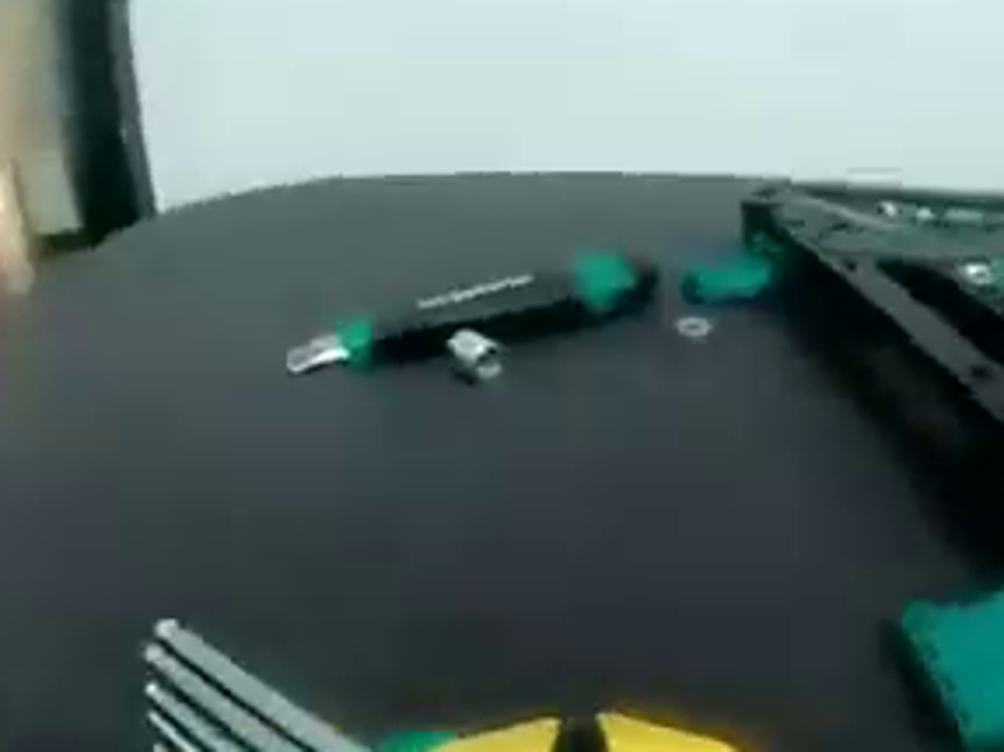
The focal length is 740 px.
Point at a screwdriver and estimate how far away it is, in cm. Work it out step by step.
Location: (603, 288)
Edges: (288, 369), (653, 270)
Size in pixels = sqrt((653 - 288)^2 + (369 - 270)^2) = 378 px
Actual size ≈ 15.7 cm
Distance = focal length * actual size / size in pixels = 740 * 15.7 / 378 = 30.7 cm
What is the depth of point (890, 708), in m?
0.132
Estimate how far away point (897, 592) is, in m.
0.162
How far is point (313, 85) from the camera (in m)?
0.564
